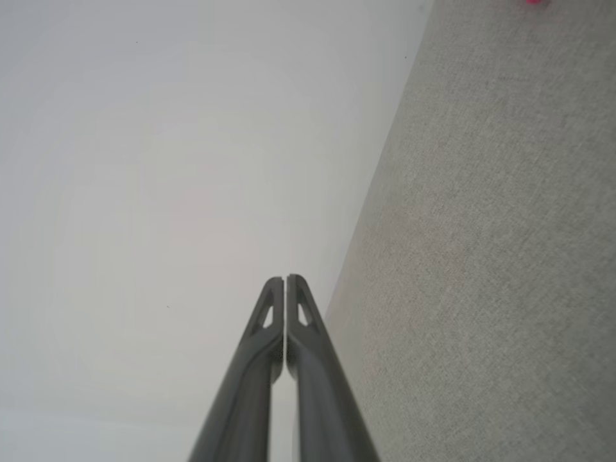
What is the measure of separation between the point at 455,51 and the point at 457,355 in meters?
0.230

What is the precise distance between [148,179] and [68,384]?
57.0 centimetres

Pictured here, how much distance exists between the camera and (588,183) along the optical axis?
0.143 metres

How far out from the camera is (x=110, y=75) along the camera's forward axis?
445 millimetres

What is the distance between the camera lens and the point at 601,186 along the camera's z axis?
13.8 centimetres

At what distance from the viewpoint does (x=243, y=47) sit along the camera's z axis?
0.480m

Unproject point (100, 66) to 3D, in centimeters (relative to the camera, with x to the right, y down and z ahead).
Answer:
(-30.6, -24.4, 43.6)

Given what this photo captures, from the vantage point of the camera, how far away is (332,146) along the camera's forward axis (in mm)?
579

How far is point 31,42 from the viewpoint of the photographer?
1.307 ft

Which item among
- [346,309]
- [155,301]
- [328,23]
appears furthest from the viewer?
[155,301]

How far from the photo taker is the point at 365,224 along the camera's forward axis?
39.2 cm

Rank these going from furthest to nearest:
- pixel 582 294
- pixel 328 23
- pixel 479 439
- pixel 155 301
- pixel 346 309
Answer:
pixel 155 301
pixel 328 23
pixel 346 309
pixel 479 439
pixel 582 294

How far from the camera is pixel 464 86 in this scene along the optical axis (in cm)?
23.9

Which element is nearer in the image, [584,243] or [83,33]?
[584,243]

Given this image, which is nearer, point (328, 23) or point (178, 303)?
point (328, 23)

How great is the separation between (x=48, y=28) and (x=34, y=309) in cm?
53.0

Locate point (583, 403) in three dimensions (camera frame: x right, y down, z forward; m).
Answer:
(0.112, 0.070, 0.135)

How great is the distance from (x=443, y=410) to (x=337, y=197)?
0.461 metres

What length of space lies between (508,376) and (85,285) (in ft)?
2.267

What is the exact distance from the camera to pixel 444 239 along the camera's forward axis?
23.1 centimetres

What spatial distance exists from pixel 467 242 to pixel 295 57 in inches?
16.65

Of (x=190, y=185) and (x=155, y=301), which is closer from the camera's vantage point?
(x=190, y=185)

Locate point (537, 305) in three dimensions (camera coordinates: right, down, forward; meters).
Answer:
(0.108, 0.036, 0.159)
